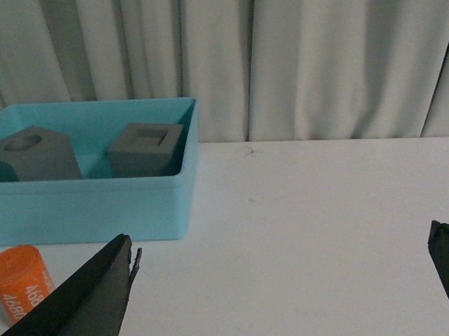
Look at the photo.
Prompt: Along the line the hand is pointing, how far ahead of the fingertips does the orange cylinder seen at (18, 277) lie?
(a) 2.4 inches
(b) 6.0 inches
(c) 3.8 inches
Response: (b) 6.0 inches

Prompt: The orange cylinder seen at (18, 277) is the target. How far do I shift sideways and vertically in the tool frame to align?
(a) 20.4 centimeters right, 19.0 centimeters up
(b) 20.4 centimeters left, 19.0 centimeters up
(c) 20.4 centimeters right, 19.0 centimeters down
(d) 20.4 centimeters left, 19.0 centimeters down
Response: (d) 20.4 centimeters left, 19.0 centimeters down

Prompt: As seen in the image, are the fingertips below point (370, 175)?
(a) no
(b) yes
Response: (b) yes

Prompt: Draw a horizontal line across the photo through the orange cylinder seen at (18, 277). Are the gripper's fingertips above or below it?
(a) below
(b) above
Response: (b) above

